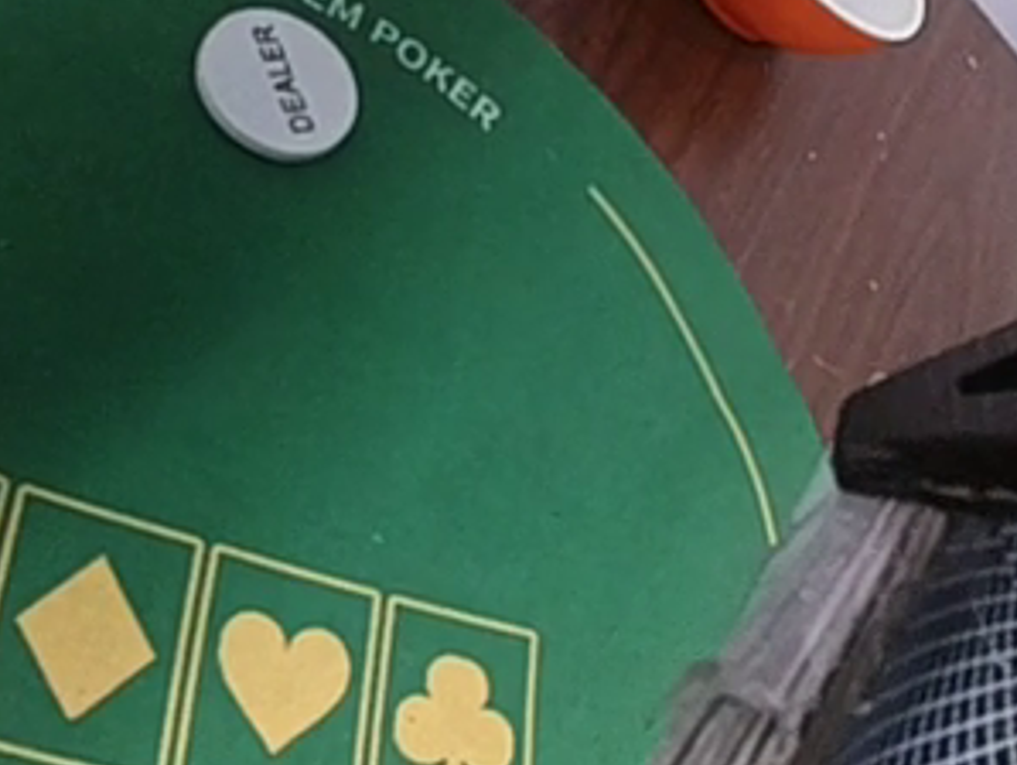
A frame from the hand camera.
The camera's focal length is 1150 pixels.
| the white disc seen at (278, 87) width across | 4.7cm |
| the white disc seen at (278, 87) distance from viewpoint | 30.0cm |
